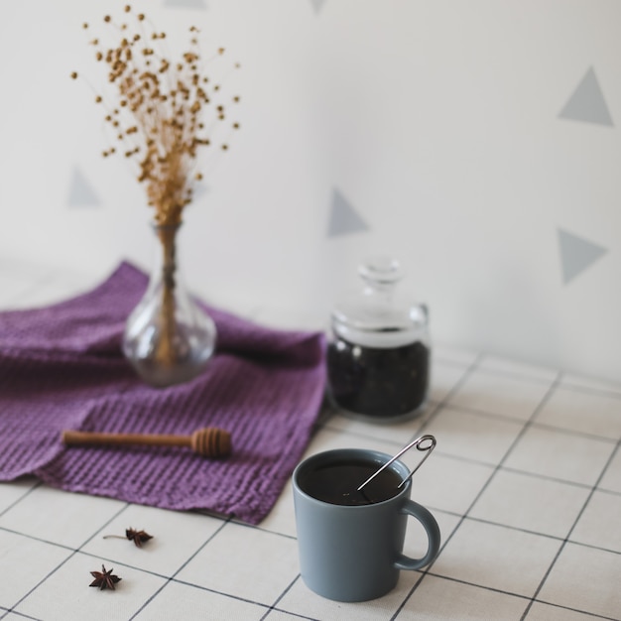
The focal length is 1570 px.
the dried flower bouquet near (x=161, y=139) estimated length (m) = 0.35
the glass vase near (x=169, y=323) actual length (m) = 0.15
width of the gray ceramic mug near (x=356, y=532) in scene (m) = 0.10
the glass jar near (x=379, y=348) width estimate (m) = 0.09
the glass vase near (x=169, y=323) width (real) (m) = 0.08
